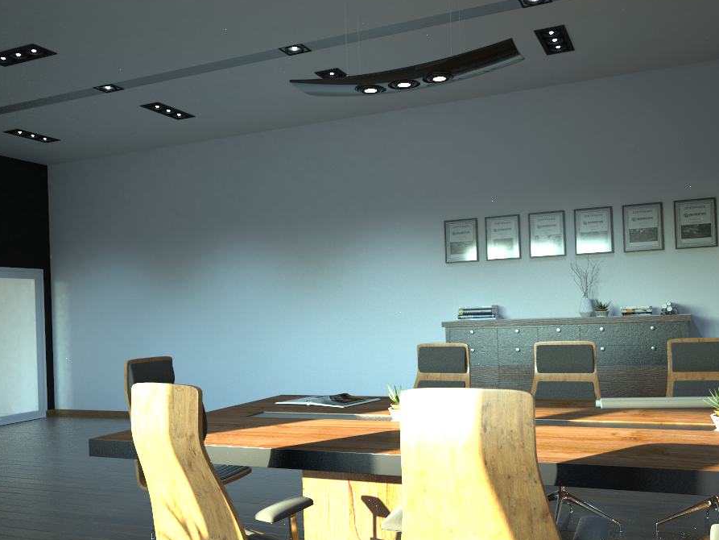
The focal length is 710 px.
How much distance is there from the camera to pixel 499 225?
25.8 ft

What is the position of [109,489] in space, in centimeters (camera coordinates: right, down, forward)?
(-202, 177, 570)

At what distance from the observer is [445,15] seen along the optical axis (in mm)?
5842

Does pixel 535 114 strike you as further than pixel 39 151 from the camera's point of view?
No

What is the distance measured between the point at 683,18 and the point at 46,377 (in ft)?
30.4

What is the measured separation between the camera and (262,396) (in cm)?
907

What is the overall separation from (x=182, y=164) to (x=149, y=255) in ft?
4.41

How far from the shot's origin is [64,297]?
414 inches

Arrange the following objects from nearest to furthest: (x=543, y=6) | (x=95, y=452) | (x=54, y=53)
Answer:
(x=95, y=452) → (x=543, y=6) → (x=54, y=53)

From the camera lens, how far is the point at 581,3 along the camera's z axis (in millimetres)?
5682

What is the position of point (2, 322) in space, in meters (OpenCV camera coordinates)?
(-4.93, 0.73, 9.88)

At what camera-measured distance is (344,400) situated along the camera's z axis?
4394 mm

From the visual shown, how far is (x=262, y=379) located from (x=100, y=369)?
2.71 metres

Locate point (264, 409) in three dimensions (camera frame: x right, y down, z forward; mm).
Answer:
(-565, 831, 4210)

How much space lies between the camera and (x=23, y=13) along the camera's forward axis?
5.55 meters

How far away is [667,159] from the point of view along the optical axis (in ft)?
23.7

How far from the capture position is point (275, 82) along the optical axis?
7.34 meters

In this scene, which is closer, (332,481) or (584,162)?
(332,481)

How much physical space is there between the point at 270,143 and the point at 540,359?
5.52 meters

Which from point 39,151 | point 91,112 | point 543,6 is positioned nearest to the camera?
point 543,6

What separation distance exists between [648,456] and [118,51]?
221 inches

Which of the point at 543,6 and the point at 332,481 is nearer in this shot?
the point at 332,481

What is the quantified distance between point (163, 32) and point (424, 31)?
2172mm
